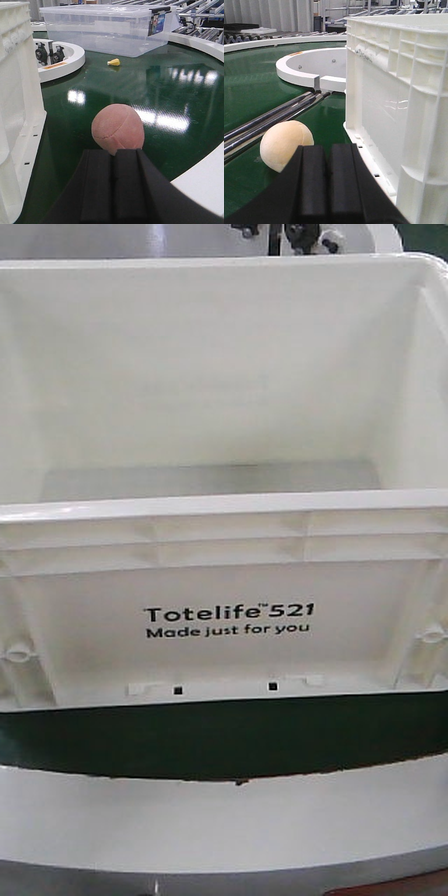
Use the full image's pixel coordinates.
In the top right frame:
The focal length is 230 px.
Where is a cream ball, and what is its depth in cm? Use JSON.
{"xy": [287, 144], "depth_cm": 33.2}
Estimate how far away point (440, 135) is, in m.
0.207
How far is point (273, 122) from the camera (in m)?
0.524
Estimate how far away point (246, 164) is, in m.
0.385
